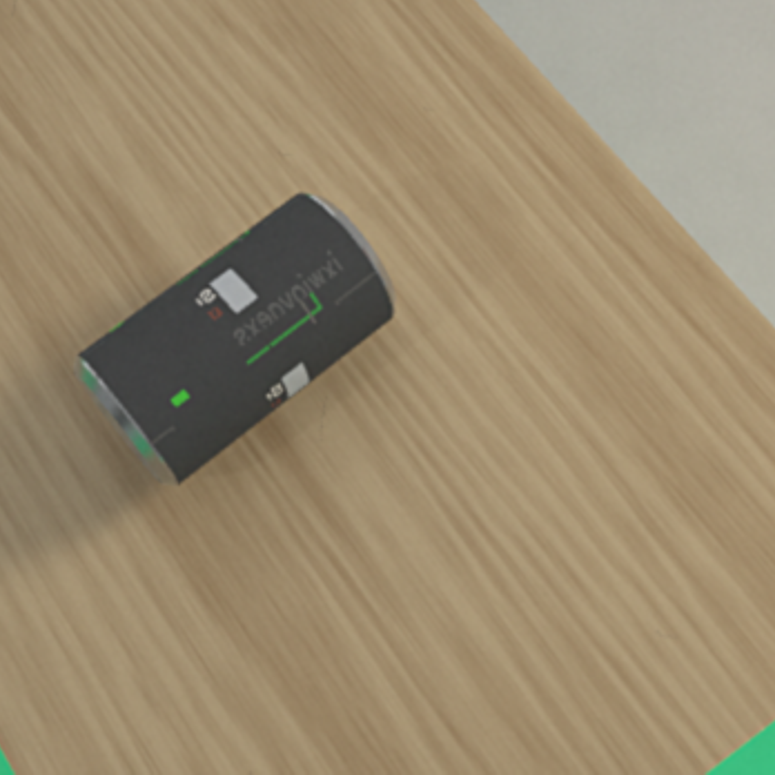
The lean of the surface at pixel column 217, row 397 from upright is 40 degrees.
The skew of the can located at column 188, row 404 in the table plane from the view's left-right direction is 40 degrees.
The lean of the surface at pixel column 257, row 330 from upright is 61 degrees.
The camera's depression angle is 67 degrees.
